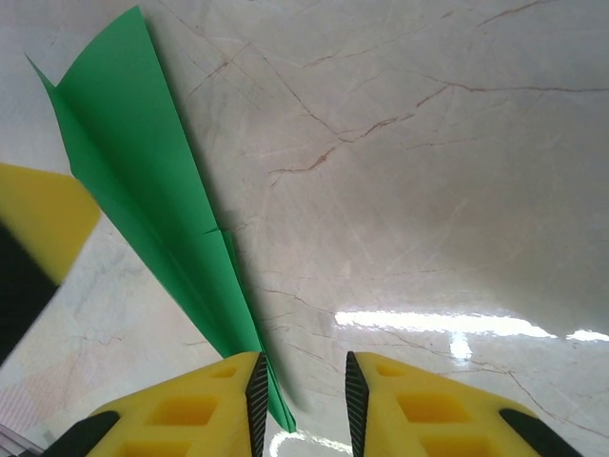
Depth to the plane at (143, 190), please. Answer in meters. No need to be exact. 0.19 m.
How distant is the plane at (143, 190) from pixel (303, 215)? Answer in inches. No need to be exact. 4 in.
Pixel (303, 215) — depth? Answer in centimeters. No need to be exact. 14 cm.
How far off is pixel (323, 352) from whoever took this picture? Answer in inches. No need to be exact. 6 in.
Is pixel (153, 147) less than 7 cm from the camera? No.
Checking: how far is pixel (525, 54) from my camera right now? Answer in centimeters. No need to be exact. 9 cm.
